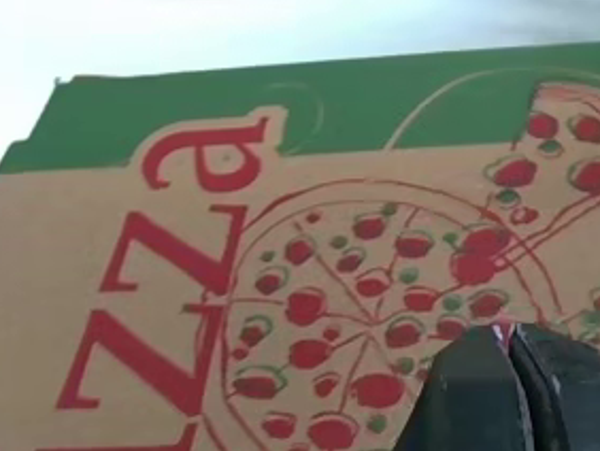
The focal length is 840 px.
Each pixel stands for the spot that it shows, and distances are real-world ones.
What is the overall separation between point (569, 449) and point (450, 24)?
33.9cm

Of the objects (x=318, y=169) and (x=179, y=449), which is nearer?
(x=179, y=449)

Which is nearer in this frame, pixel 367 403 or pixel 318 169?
pixel 367 403

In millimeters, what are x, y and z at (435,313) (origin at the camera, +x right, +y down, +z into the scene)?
(27, 18, 168)

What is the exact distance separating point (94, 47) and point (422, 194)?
20.8 cm

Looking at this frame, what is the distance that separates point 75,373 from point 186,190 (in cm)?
5.7

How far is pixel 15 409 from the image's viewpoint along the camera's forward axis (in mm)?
177

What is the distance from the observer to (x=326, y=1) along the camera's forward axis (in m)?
0.392

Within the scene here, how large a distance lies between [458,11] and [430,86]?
18.5cm

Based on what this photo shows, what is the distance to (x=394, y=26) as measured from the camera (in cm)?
37.9

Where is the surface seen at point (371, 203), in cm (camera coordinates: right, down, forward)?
(1.7, -0.5, 19.7)

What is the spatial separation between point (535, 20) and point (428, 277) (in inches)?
9.81

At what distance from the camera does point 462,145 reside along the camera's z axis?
20.2 cm

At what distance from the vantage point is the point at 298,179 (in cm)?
20.9

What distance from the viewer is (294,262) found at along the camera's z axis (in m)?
0.190

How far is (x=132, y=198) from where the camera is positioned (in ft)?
0.722

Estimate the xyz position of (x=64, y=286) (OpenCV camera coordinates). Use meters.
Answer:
(-0.053, 0.014, 0.202)

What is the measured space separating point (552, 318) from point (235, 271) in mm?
72

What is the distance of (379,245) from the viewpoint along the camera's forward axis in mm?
186

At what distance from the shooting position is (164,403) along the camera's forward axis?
170 mm
